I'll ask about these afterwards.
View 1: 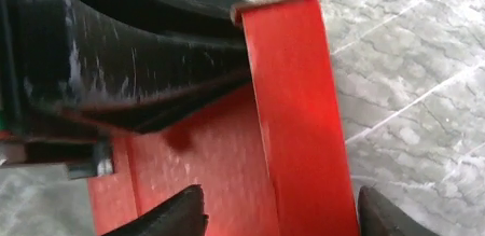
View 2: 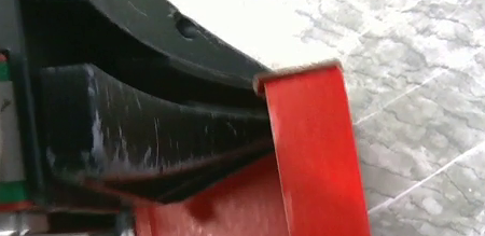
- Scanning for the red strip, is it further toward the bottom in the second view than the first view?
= yes
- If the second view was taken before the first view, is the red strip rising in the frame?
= yes
